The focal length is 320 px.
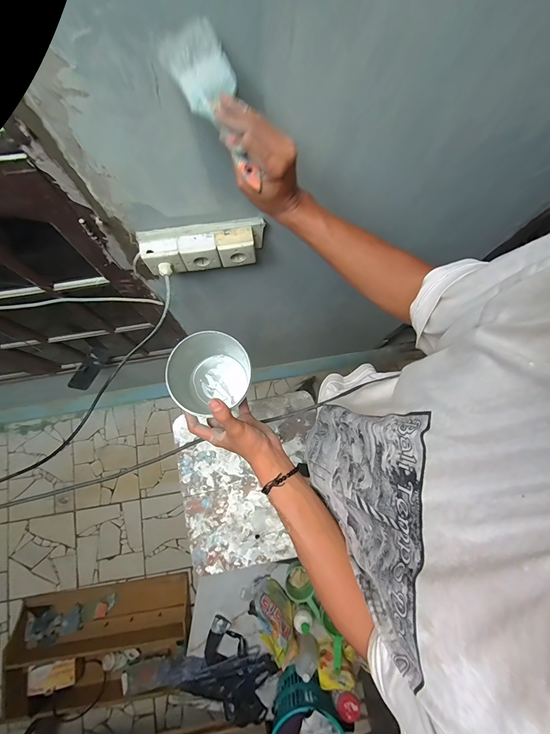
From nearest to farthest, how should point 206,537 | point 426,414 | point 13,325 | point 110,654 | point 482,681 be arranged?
point 482,681
point 426,414
point 206,537
point 13,325
point 110,654

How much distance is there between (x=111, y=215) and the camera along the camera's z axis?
0.676 meters

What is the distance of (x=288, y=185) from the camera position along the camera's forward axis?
42.0cm

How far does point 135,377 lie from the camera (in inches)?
82.72

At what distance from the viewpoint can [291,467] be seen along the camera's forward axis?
46.9 cm

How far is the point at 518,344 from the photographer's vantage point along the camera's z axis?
0.205 metres

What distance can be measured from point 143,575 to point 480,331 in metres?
2.636

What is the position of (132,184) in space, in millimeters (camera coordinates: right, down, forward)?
(-276, -352, 610)

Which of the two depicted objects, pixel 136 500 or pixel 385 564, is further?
pixel 136 500

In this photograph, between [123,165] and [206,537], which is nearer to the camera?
[123,165]

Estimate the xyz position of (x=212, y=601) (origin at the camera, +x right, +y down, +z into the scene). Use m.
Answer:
(-0.304, 1.140, 1.537)

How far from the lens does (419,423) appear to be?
0.253 meters

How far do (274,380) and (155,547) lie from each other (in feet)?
4.790

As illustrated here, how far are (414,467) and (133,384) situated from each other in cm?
221.9

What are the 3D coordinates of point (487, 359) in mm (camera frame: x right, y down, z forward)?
(147, -5, 219)

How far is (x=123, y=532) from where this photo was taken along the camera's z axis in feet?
7.425

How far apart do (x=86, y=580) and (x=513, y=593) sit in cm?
284.6

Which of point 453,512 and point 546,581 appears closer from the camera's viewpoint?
point 546,581

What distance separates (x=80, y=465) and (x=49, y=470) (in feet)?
0.731

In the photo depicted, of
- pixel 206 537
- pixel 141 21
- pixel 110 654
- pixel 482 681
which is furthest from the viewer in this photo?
pixel 110 654

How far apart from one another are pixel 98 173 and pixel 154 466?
2.141 metres

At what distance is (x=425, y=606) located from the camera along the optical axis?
21.3 centimetres

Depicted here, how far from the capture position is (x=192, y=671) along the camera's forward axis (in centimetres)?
145.6
